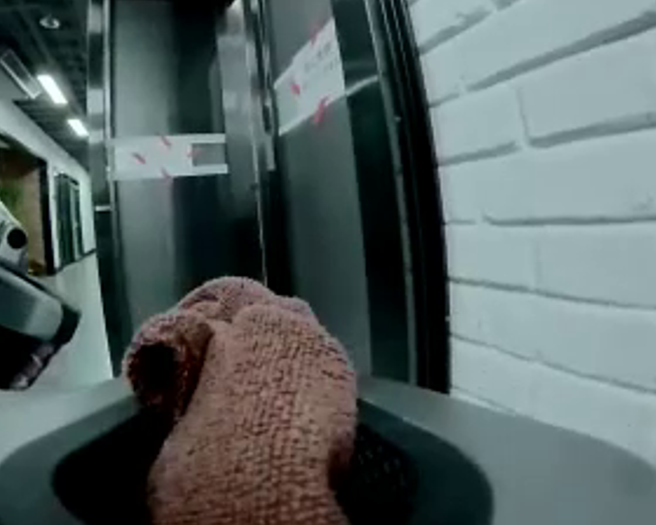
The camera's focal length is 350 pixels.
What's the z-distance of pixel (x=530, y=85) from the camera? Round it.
It's about 0.3 m away.
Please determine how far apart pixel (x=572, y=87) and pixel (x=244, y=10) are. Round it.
~1.3 m
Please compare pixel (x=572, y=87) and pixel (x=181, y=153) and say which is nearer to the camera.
Pixel (x=572, y=87) is closer.
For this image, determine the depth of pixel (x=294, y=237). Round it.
Pixel (x=294, y=237) sits about 1.2 m away.
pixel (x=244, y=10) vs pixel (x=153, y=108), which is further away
Pixel (x=153, y=108) is the more distant one.
